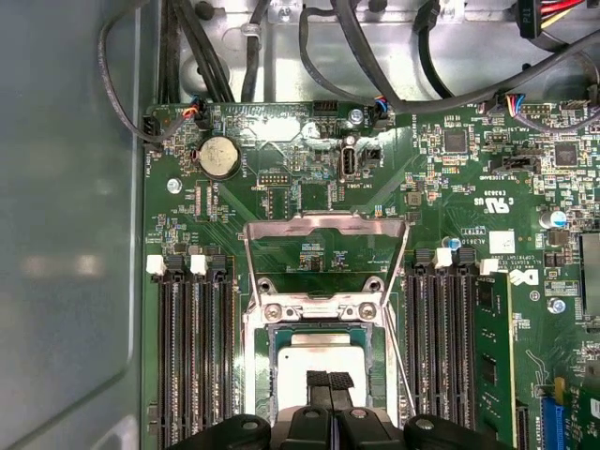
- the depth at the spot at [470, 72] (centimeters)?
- About 20.9 centimeters from the camera.
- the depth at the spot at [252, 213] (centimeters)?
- About 19.1 centimeters from the camera.
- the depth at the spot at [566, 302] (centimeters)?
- About 18.8 centimeters from the camera.
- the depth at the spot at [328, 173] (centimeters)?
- About 19.3 centimeters from the camera.
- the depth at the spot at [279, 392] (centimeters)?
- About 17.8 centimeters from the camera.
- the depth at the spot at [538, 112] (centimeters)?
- About 19.4 centimeters from the camera.
